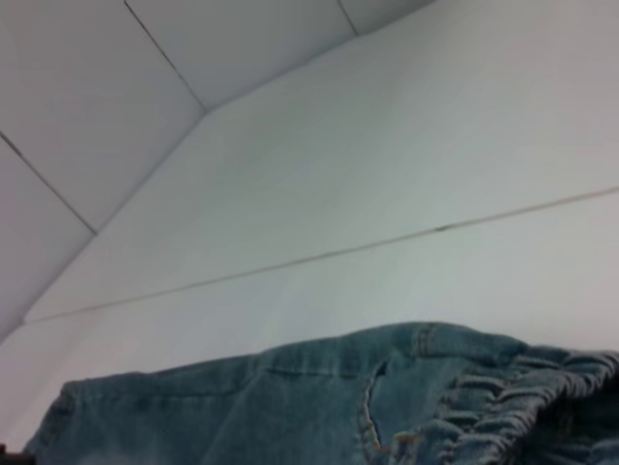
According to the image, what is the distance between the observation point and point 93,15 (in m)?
1.008

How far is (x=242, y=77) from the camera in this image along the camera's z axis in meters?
1.098

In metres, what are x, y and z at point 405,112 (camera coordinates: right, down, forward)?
(0.099, -0.131, 0.640)

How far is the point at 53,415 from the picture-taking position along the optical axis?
555mm

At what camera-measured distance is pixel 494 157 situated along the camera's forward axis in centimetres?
46.9

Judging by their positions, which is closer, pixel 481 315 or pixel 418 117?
pixel 481 315

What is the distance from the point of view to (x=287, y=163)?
73.1cm

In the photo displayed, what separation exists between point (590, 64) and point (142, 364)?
47.3cm

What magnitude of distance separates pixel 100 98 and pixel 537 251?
84.9 cm

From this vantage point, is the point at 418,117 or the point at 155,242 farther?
the point at 155,242

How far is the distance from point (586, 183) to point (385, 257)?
0.148m

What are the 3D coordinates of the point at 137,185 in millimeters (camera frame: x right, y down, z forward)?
(-314, -85, 1043)

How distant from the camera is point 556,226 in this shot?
14.52 inches

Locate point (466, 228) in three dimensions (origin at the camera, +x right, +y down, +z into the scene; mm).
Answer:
(108, -4, 419)

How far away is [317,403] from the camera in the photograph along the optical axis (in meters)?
0.360

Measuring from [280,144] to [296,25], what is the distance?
0.296m

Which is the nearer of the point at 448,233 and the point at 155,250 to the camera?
the point at 448,233

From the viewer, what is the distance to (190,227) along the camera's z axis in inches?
29.81

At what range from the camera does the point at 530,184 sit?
0.416 metres

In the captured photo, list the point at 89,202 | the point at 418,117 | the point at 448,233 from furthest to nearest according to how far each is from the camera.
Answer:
1. the point at 89,202
2. the point at 418,117
3. the point at 448,233

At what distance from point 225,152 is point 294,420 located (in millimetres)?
628

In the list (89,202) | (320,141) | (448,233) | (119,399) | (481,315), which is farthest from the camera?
(89,202)
